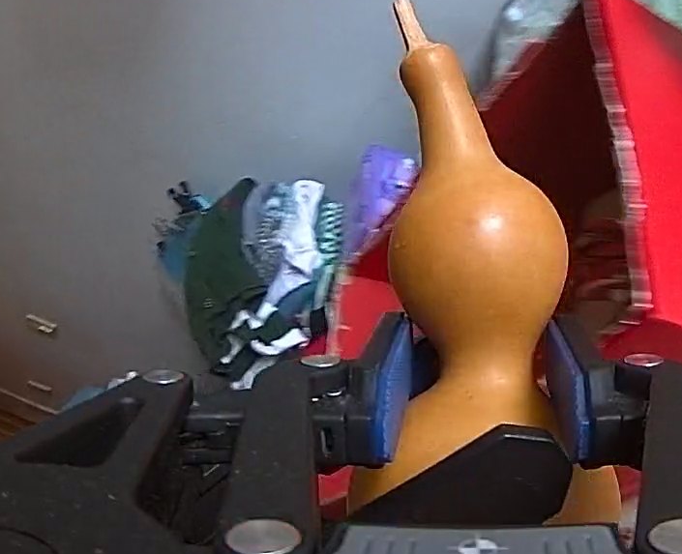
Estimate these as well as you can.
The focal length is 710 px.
please estimate depth for the surface at (638, 72)
(Unit: centimeters) 28.3 cm
The surface at (519, 249) — depth (centimeters)? 12.2 cm
Which is closest to the camera between the surface at (666, 188) and the surface at (537, 182)? The surface at (666, 188)
The surface at (419, 225) closer than 7.6 cm to the lens? Answer yes or no. No
Estimate how far the surface at (666, 188) lies from the surface at (638, 72) in the physical scene. (Unit: centimeters) 6.5 cm
Distance from the surface at (146, 492) to the surface at (190, 438) (centimeters)? 1.7 cm
distance from camera to the surface at (190, 438) (centimeters)? 9.0 cm
Report the depth value at the surface at (146, 492). (Unit: centimeters) 7.3 cm
